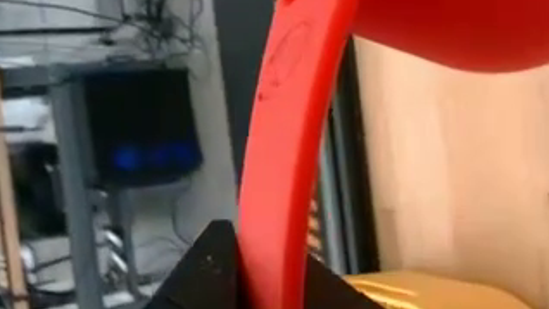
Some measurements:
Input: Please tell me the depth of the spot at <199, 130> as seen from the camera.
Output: 246cm
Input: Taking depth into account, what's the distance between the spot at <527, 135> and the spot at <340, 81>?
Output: 13cm
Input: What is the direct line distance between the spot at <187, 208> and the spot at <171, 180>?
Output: 24cm
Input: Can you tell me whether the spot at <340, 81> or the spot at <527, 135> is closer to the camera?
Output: The spot at <527, 135>
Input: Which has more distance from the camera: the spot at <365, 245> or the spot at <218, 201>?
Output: The spot at <218, 201>
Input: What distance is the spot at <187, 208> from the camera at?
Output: 265cm
